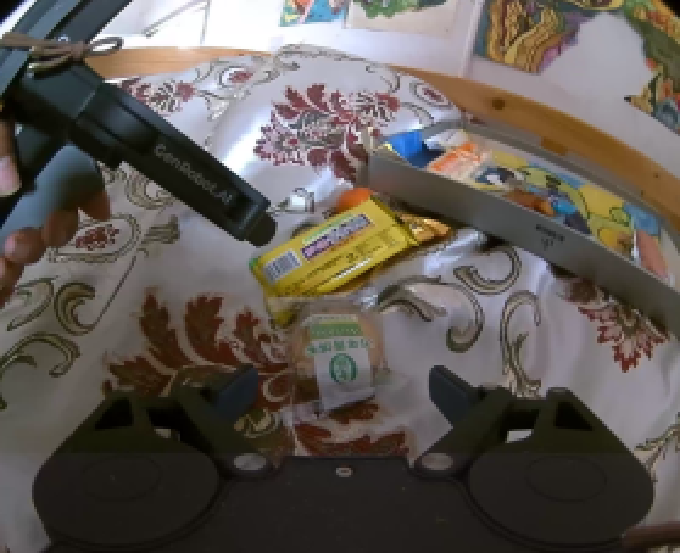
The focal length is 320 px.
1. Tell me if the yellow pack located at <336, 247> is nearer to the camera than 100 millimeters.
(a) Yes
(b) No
(b) No
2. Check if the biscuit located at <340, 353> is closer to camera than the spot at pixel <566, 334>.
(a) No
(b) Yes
(b) Yes
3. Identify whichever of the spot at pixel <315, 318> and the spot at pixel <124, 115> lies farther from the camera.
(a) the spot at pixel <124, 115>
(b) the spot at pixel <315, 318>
(b) the spot at pixel <315, 318>
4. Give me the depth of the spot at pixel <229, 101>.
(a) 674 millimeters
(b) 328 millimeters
(b) 328 millimeters
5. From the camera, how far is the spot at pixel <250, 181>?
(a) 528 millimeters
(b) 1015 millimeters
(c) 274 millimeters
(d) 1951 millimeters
(c) 274 millimeters
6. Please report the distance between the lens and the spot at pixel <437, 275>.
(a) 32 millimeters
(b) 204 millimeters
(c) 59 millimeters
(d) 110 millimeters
(b) 204 millimeters
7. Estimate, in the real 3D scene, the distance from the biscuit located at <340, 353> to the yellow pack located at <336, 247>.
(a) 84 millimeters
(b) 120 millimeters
(a) 84 millimeters
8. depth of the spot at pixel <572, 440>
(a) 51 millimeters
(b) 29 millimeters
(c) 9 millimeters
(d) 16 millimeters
(a) 51 millimeters
